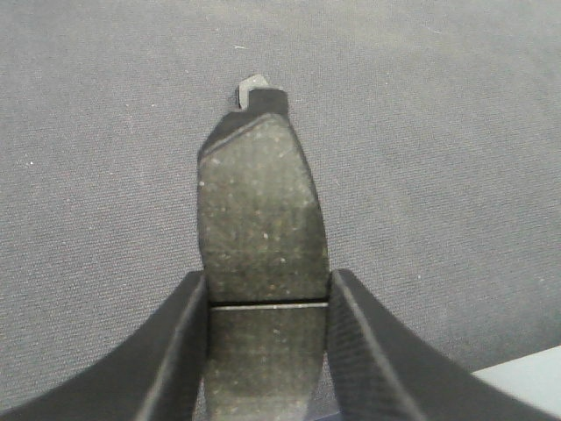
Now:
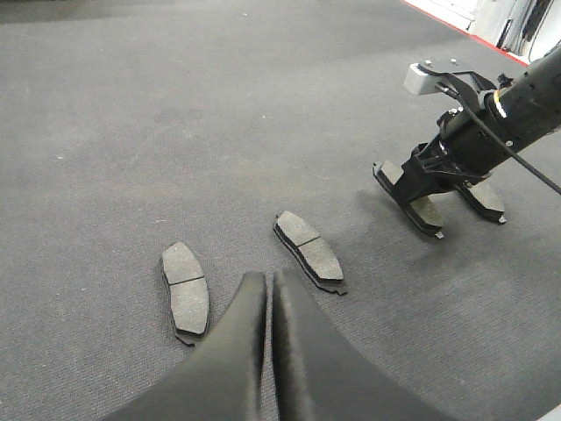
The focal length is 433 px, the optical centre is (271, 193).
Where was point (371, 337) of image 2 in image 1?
[451, 216]
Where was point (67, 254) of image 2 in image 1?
[137, 65]
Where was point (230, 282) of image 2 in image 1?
[307, 130]
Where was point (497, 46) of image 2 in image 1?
out of view
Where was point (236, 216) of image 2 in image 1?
[323, 57]
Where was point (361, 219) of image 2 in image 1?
[468, 88]
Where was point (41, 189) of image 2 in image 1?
out of view
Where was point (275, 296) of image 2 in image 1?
on the gripper
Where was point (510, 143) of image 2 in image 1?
out of view
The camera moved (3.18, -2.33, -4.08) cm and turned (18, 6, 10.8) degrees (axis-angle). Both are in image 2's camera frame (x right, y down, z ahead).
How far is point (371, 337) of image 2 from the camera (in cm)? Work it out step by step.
Match in image 1: (451, 216)
Lens distortion: small
With the camera's turn undone = (451, 216) rotated by (-18, -6, -10.8) degrees = (422, 323)
Parallax in x = 422 - 371 = 51 px
Pixels from centre = 422 - 271 = 151 px
Depth = (focal length * move right - pixels from centre * move ahead) / parallax = (433 * 3.18 - 151 * (-4.08)) / 51 = (1376.94 - (-616.08)) / 51 = 1993.02 / 51 = 39.1 cm
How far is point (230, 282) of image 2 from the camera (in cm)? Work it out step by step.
Match in image 1: (307, 130)
Lens distortion: small
With the camera's turn undone = (307, 130) rotated by (-18, -6, -10.8) degrees = (262, 265)
Parallax in x = 262 - 230 = 32 px
Pixels from centre = 262 - 271 = -9 px
Depth = (focal length * move right - pixels from centre * move ahead) / parallax = (433 * 3.18 - (-9) * (-4.08)) / 32 = (1376.94 - 36.72) / 32 = 1340.22 / 32 = 41.9 cm
